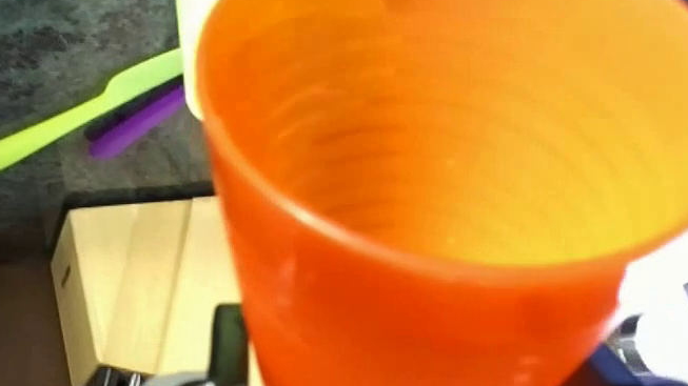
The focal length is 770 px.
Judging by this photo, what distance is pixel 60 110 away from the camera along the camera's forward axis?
1.330ft

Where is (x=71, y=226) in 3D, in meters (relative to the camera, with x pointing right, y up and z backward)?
(-0.185, -0.022, -0.508)

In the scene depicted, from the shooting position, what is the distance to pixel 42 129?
0.412 metres

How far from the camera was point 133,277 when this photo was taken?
0.507 metres

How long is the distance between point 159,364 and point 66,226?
121 mm

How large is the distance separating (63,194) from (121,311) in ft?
0.289

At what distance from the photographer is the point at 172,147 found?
48.6 cm

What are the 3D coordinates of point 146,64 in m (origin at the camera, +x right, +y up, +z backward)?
(-0.099, 0.065, -0.388)

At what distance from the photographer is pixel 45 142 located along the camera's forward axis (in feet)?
1.381

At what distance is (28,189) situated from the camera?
478 millimetres

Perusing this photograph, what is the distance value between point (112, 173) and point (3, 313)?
6.78 inches

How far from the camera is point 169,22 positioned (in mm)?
367

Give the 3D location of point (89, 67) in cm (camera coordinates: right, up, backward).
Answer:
(-12.7, 6.3, -38.0)

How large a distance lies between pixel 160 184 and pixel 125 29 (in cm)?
18.5

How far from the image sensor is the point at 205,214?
1.811ft

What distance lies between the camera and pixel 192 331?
1.653 ft

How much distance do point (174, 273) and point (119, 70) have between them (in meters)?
0.175

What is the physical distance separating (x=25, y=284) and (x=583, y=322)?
559mm
